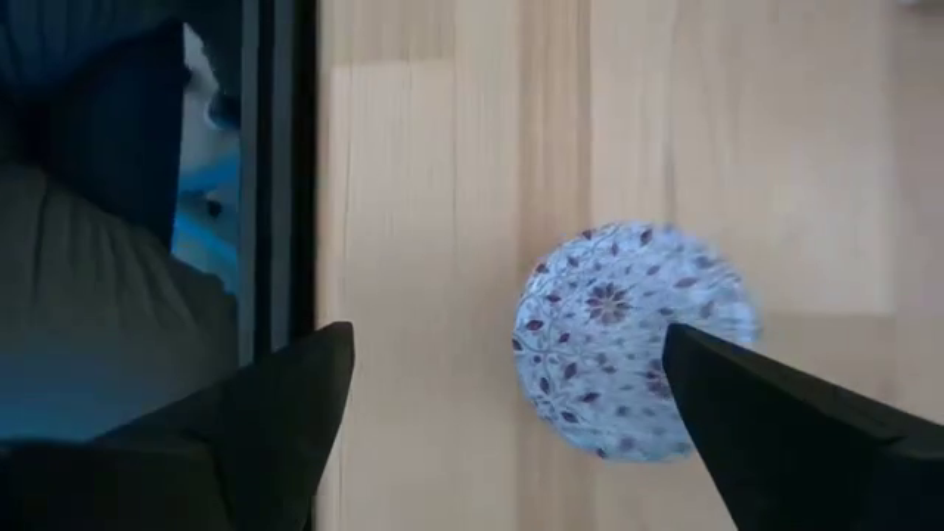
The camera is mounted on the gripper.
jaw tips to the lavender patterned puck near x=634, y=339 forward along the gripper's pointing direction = 0.6 cm.
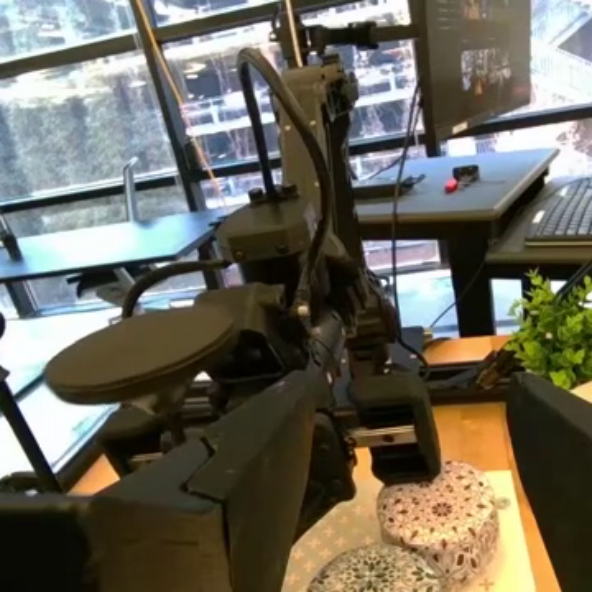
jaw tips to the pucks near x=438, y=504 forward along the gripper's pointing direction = 13.0 cm.
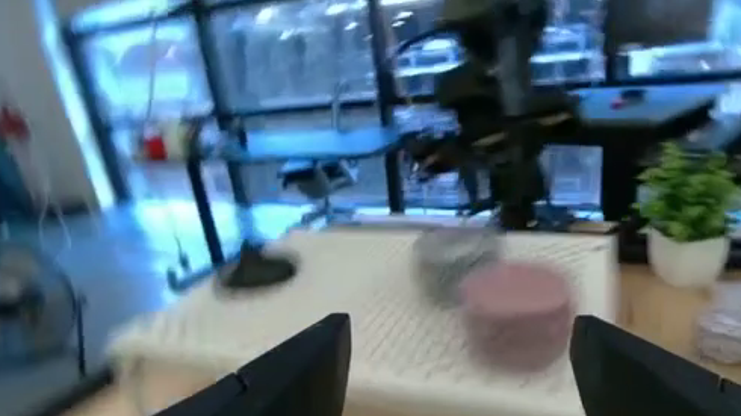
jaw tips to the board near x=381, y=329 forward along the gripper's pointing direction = 18.8 cm.
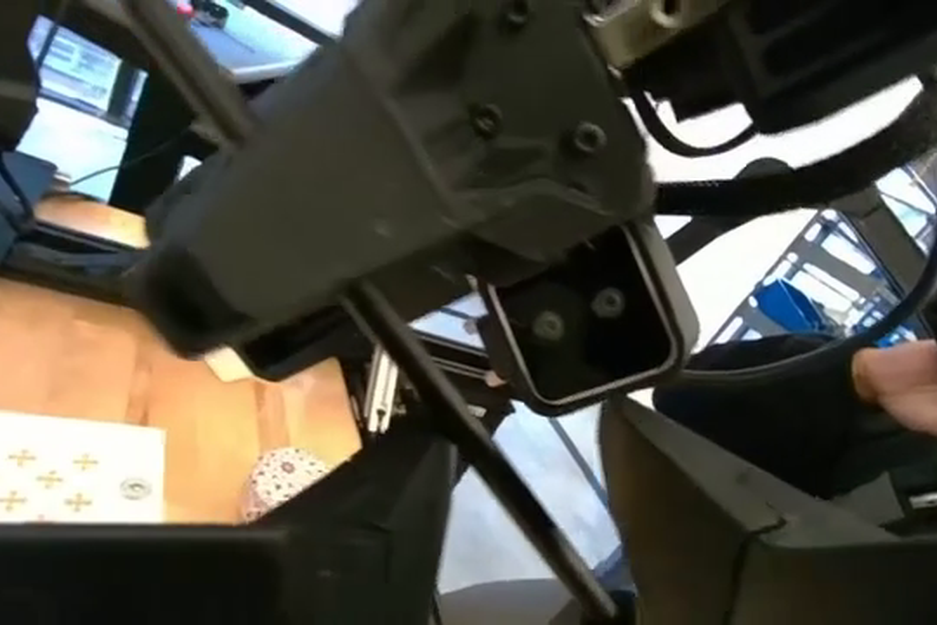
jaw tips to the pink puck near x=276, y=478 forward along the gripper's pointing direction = 22.3 cm.
